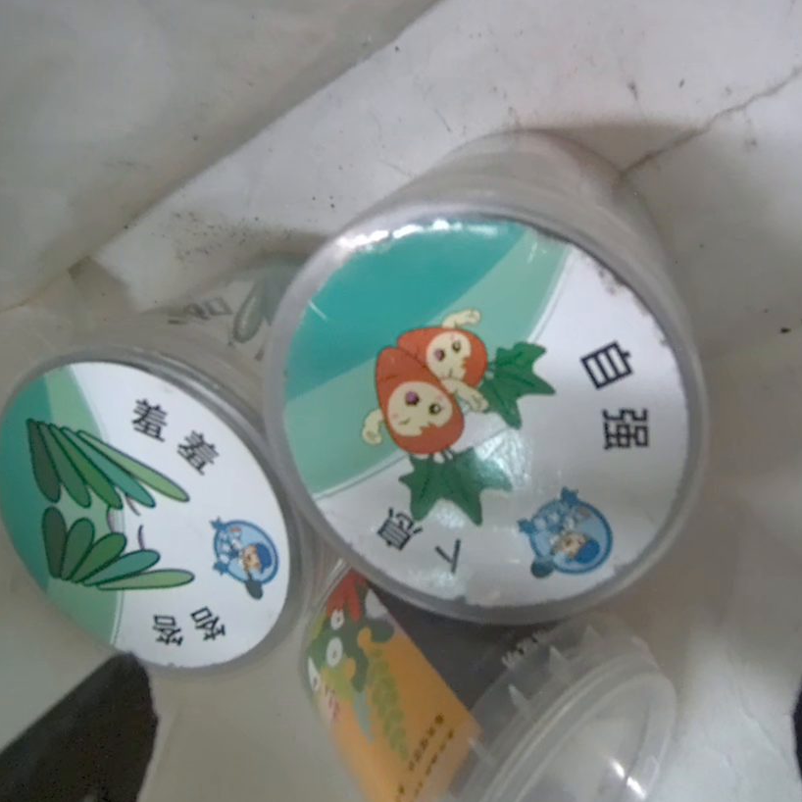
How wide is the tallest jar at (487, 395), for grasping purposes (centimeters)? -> Close to 8.4 cm.
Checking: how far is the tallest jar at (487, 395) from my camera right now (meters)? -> About 0.125 m.
